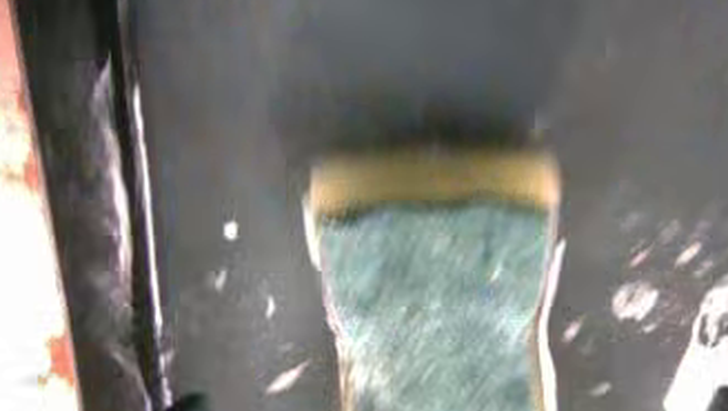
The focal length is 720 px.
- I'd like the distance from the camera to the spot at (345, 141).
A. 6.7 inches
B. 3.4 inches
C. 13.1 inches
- A
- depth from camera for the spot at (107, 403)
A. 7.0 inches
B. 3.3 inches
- A
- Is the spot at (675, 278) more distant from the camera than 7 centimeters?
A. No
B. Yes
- B
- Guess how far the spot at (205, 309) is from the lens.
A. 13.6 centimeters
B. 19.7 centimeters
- B
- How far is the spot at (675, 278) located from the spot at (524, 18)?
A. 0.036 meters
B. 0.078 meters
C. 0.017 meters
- B
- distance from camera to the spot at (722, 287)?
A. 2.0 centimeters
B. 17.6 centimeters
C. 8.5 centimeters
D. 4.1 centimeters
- B
